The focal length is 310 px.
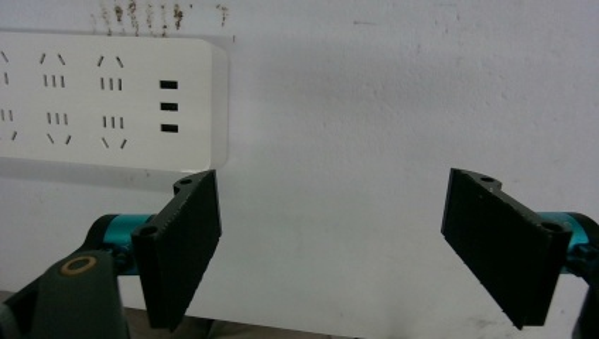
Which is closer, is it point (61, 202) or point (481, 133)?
point (481, 133)

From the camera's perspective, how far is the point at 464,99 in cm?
20.3

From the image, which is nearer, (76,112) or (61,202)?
(76,112)

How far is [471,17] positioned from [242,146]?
17.4 centimetres

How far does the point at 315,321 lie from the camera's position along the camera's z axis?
0.246 meters

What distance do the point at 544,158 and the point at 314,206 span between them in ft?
0.519

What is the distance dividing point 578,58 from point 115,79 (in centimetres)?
29.5

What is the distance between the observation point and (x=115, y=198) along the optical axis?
0.248m

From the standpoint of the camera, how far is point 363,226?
0.227 meters

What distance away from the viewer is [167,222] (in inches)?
2.81

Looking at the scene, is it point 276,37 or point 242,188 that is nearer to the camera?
point 276,37

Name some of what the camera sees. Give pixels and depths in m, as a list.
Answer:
- strip (105,102): 0.203 m

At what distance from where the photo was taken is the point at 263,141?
0.737ft

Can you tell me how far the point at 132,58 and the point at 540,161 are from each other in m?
0.276

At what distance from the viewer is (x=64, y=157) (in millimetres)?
214

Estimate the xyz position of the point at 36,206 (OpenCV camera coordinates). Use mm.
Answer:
(-223, 32, 258)

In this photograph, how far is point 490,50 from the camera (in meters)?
0.195

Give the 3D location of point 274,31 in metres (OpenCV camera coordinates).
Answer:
(-0.017, -0.094, 0.210)
